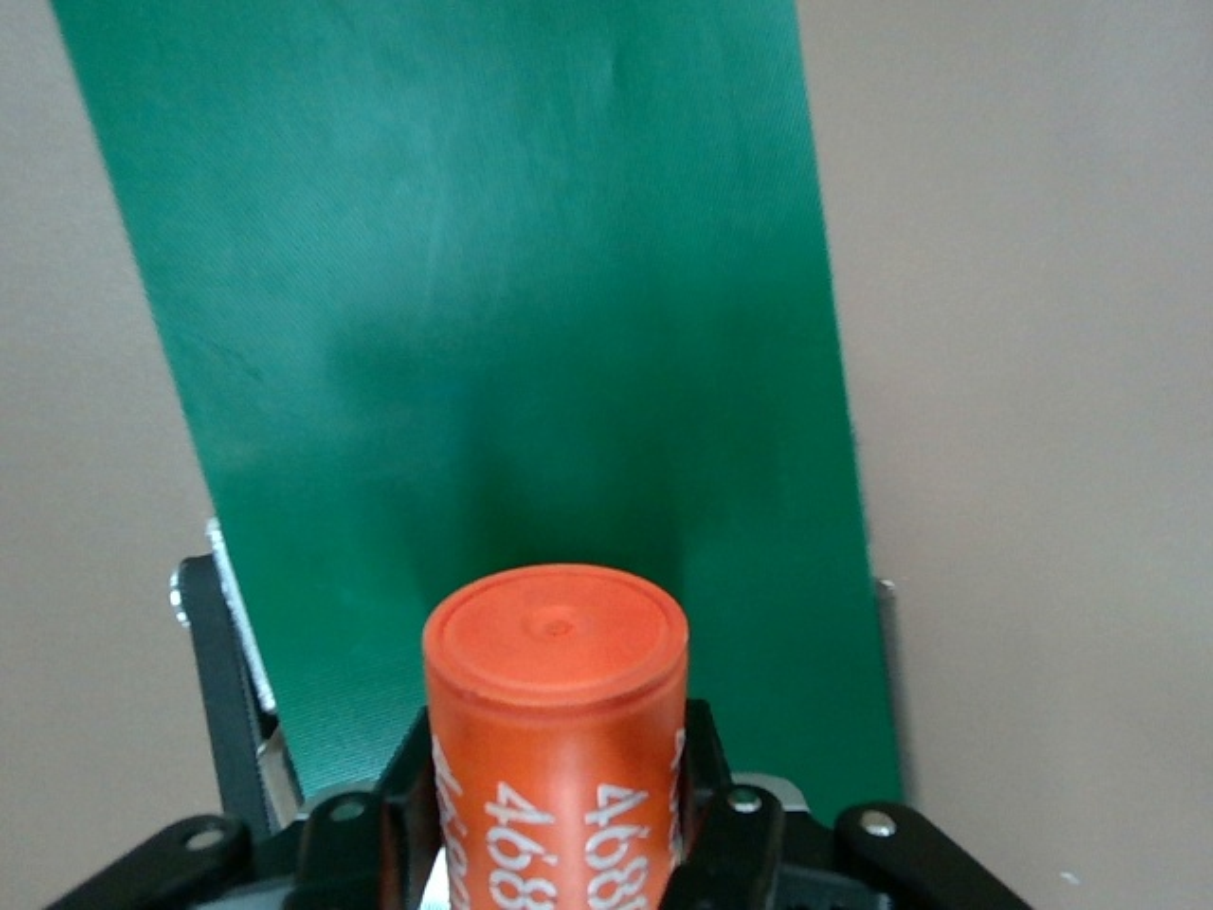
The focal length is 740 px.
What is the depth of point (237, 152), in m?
0.150
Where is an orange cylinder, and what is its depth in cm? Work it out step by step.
Position in the image: (554, 662)
Edges: (434, 737), (683, 737)
Span in pixels = 683 - 434 = 249 px
Real span ≈ 4.2 cm
Depth = focal length · real span / span in pixels = 740 · 4.2 / 249 = 12.5 cm
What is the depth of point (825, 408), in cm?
17.7
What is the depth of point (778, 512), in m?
0.180
